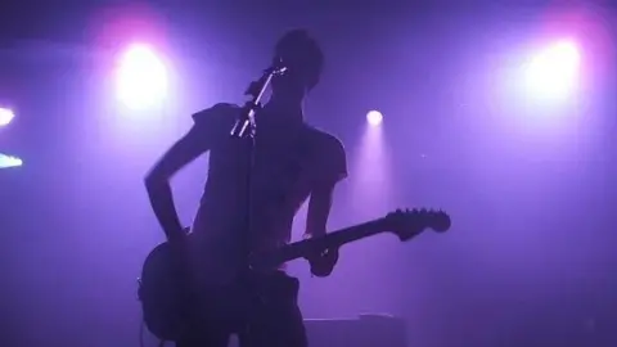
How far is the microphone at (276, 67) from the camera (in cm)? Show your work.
Edge pixels: (265, 69), (286, 69)
Real size across the view ≈ 7.0 cm
Apparent size = 286 − 265 = 21 px
Focal length ≈ 700 px
Distance = focal length × real size ÷ apparent size = 700 × 7.0 ÷ 21 = 233.3 cm
